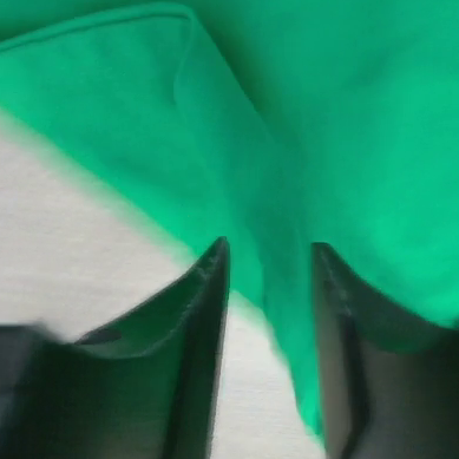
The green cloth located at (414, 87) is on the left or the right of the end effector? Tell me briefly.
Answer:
Looks like right.
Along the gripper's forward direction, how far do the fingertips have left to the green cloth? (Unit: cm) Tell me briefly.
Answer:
About 6.8 centimeters.
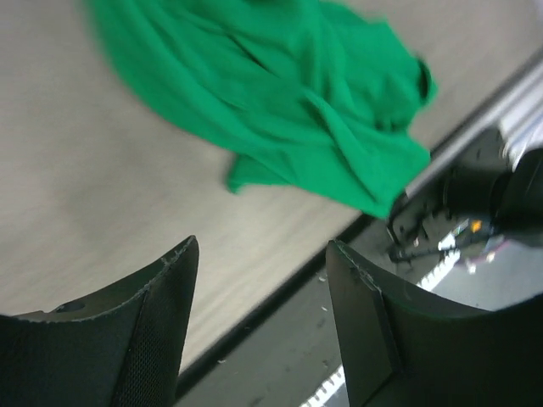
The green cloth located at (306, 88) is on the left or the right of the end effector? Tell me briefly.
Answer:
Looks like right.
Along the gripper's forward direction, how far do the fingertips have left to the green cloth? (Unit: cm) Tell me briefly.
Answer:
About 15.9 centimeters.
